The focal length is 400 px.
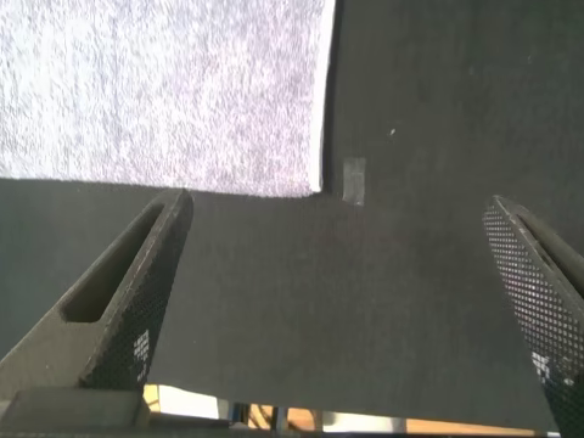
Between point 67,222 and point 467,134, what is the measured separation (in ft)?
0.994

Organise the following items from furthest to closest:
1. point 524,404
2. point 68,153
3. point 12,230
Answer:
1. point 12,230
2. point 68,153
3. point 524,404

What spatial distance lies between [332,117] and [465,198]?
0.319 ft

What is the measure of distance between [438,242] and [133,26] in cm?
24.7

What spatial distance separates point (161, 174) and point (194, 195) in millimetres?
27

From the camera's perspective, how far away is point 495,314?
0.819 feet

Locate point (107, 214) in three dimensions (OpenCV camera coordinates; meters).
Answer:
(-0.142, -0.003, 0.309)

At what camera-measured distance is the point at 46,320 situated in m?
0.077

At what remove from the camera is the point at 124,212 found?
305mm

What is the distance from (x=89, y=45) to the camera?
0.911 ft

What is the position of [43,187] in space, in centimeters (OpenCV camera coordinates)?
(-19.9, -2.5, 32.0)

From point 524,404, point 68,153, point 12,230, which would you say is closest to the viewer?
point 524,404

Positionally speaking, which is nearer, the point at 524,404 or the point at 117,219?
the point at 524,404

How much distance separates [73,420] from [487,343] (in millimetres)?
258

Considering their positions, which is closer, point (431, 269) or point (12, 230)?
point (431, 269)

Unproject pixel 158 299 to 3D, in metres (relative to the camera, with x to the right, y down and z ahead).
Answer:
(-0.034, 0.021, 0.101)

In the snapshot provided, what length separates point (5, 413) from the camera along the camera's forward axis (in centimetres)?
6.2

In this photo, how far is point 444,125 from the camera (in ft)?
0.773

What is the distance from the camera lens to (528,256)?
0.317 ft

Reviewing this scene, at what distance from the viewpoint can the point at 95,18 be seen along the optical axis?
0.272 metres

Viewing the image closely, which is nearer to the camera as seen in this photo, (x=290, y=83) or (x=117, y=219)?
(x=290, y=83)

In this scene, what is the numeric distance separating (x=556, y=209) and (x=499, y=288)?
0.193 ft

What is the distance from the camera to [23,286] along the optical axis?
34.8 centimetres
